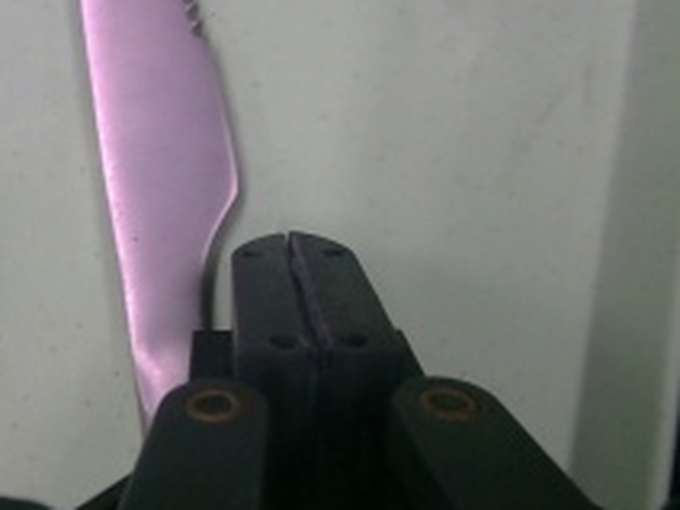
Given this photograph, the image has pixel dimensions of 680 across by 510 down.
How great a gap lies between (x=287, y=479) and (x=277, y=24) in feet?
0.255

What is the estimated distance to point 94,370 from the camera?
0.355 ft

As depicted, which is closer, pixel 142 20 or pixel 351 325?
pixel 351 325

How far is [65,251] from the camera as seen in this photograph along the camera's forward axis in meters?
0.109

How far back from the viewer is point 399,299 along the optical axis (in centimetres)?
11.8

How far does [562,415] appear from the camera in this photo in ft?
0.398

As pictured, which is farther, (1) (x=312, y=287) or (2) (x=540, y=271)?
(2) (x=540, y=271)

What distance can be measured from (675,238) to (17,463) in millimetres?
108

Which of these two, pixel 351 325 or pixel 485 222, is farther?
pixel 485 222

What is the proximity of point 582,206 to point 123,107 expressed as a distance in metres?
0.079

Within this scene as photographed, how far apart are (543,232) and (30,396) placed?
89 mm

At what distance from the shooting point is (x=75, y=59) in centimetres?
11.3

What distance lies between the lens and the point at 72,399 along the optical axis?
0.107 m

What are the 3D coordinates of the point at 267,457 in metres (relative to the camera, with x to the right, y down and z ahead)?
(-0.007, 0.019, 0.064)

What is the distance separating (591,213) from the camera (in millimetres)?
125

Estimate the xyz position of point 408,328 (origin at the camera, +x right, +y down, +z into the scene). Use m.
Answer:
(0.011, 0.012, 0.118)

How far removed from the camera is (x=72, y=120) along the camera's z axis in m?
0.112

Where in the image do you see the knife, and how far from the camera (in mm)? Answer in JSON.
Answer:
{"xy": [158, 133], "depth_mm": 114}
